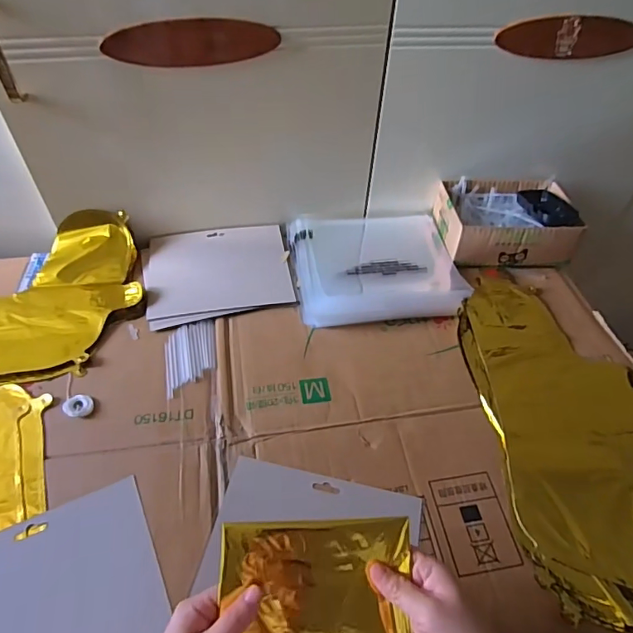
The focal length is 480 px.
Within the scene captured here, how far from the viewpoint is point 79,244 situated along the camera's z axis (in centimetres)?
69.0

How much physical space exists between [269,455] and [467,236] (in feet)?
1.338

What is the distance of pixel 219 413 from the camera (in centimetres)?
54.7

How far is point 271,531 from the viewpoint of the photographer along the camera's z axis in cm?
38.5

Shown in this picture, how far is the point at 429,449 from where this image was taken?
0.533m

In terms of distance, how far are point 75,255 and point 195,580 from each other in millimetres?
469

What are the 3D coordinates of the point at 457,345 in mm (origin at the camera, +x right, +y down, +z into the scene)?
(181, 38, 619)

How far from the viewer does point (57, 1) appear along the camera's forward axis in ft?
1.755

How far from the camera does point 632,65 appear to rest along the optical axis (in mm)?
675

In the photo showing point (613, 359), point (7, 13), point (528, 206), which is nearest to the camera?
point (7, 13)

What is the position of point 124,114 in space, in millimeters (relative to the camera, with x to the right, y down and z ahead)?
(-242, -255, 606)

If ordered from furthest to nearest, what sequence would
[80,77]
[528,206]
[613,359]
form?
[528,206], [613,359], [80,77]

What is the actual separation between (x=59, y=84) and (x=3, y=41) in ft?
0.209

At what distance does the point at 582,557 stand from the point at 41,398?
59.4 cm

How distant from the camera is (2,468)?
19.58 inches

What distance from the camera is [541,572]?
0.456 m

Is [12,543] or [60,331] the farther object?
[60,331]

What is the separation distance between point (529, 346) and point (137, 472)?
49.5 cm

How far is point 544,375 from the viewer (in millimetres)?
604

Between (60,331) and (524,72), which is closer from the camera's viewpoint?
(60,331)

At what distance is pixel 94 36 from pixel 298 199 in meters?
0.333

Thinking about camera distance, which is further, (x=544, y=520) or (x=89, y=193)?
(x=89, y=193)

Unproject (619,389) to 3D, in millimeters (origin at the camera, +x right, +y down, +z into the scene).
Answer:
(373, 90, 594)
